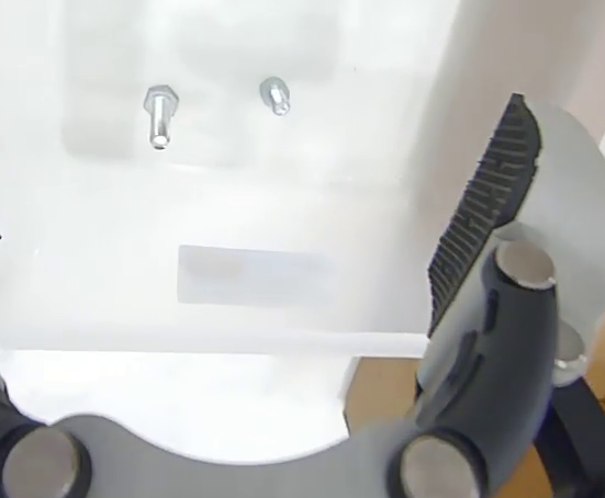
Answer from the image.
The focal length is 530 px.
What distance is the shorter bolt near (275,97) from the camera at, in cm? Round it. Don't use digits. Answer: twenty-two centimetres
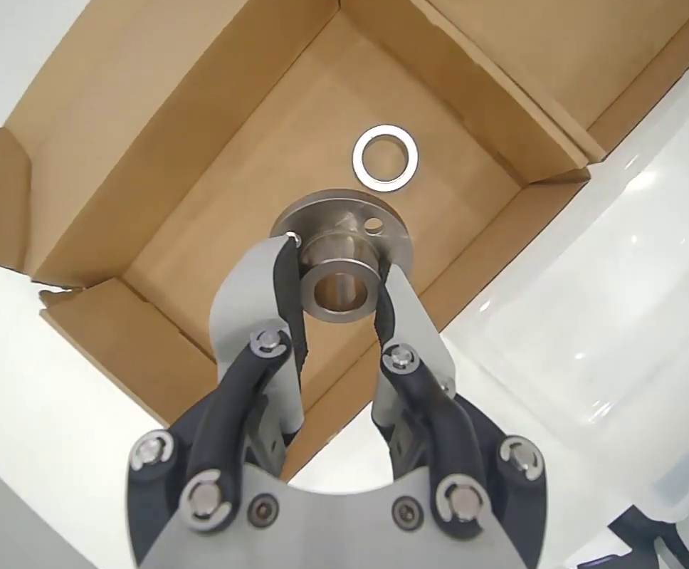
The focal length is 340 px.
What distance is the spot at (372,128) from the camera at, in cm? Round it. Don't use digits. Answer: twenty-five centimetres
